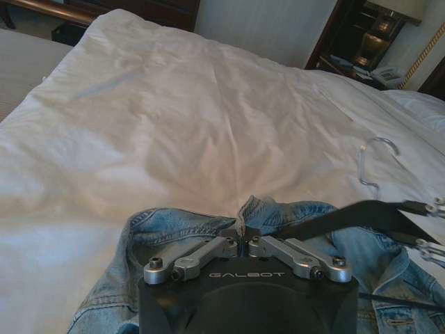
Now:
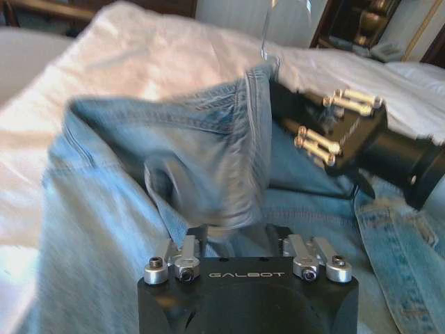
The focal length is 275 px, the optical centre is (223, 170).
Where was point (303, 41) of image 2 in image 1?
[302, 53]
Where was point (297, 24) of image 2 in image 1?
[297, 36]
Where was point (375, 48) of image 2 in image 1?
[375, 71]
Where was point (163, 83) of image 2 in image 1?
[157, 119]
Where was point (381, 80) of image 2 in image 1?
[385, 115]
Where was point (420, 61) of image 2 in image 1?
[419, 90]
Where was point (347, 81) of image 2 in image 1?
[348, 112]
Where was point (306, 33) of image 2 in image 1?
[305, 44]
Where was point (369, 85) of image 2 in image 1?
[373, 120]
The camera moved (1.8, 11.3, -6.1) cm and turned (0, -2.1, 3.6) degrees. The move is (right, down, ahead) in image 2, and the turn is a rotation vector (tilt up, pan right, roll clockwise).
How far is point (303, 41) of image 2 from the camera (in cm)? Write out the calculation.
In image 1: (302, 53)
Lens distortion: small
With the camera's turn undone = (302, 53) rotated by (0, 2.1, -3.6) degrees = (305, 47)
Shift in y = 47 − 41 = 6 px, too small to triangulate
Estimated depth ≈ 358.8 cm
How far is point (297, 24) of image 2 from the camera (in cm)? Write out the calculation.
In image 1: (297, 36)
Lens distortion: small
With the camera's turn undone = (297, 36) rotated by (0, 2.1, -3.6) degrees = (299, 30)
Shift in y = 30 − 24 = 6 px, too small to triangulate
Estimated depth ≈ 343.8 cm
